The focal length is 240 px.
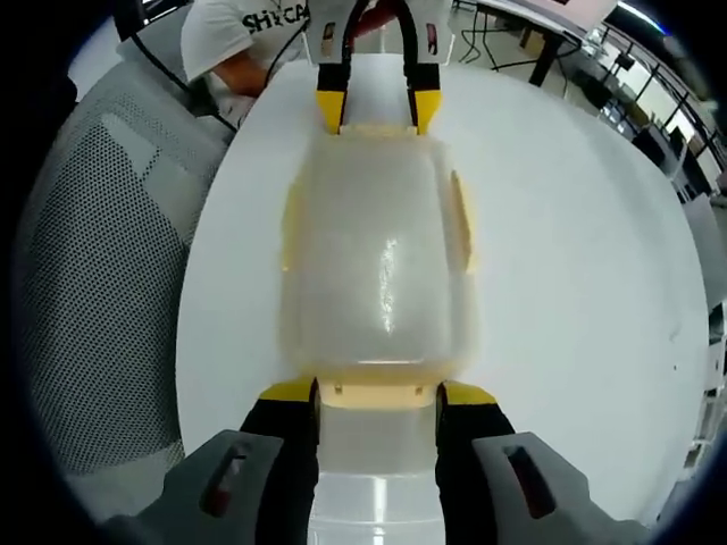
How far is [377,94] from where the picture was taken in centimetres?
20.3

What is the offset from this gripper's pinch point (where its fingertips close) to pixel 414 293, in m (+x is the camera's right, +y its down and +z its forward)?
(0.011, -0.046, 0.004)

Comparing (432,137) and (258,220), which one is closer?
(258,220)

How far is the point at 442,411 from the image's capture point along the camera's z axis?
8.0cm

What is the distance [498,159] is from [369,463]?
0.250 metres

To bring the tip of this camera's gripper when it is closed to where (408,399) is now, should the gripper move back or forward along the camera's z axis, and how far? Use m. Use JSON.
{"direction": "back", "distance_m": 0.020}

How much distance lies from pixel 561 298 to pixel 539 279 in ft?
0.085

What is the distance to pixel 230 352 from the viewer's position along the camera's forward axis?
0.127 m

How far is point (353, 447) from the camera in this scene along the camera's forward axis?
0.112 meters

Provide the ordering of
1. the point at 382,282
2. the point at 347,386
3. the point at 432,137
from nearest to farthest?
the point at 347,386, the point at 382,282, the point at 432,137

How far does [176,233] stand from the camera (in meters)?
0.157

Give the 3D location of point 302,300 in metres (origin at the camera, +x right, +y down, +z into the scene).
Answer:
(-0.040, 0.014, 0.132)

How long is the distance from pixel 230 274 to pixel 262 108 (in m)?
0.199

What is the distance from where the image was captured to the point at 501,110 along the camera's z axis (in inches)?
8.06

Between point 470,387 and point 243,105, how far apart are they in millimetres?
679

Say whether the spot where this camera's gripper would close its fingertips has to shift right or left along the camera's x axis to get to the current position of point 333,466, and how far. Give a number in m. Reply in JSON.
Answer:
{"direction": "left", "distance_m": 0.034}

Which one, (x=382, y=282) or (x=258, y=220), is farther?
(x=258, y=220)

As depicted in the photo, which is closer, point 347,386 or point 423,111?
point 347,386

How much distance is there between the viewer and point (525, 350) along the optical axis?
0.418ft

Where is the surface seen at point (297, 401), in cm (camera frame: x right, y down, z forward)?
(-3.0, 5.0, 8.3)

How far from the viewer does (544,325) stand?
0.433 feet

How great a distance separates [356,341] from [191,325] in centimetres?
11.9

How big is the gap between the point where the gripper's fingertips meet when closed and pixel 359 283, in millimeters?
55

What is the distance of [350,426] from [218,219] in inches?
6.76

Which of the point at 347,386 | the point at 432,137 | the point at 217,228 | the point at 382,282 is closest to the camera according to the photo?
the point at 347,386

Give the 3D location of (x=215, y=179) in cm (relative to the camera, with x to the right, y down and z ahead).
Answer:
(-14.0, -8.6, 16.9)

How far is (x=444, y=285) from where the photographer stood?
0.437ft
